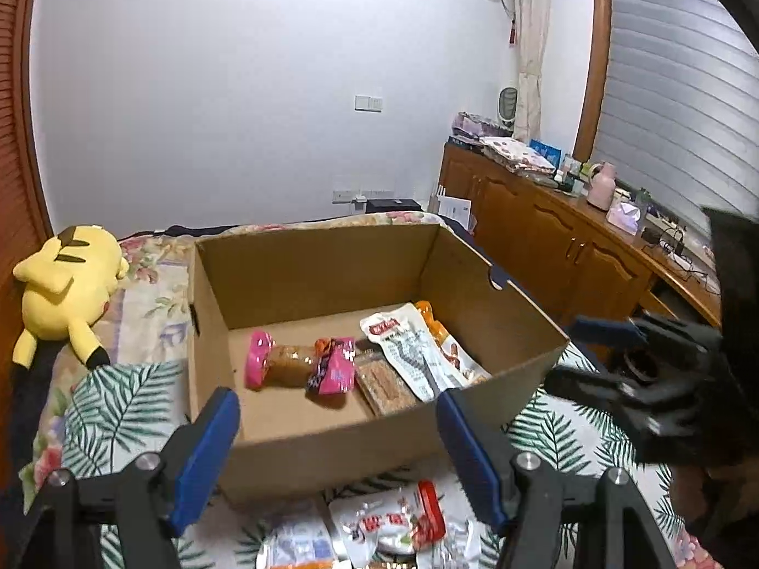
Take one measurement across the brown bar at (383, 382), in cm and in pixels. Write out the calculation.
Real size ≈ 4.5 cm
Opposite edges: (364, 398), (396, 372)
Size in pixels = √((396 - 364)² + (398 - 372)²) = 41 px
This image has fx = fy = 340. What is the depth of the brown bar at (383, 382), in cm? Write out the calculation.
Depth = focal length · real size / size in pixels = 340 · 4.5 / 41 = 37.3 cm
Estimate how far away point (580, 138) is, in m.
1.40
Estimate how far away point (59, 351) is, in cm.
57.6
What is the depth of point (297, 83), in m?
1.57
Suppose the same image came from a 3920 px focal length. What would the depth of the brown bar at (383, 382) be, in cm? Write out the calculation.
Depth = focal length · real size / size in pixels = 3920 · 4.5 / 41 = 430.2 cm
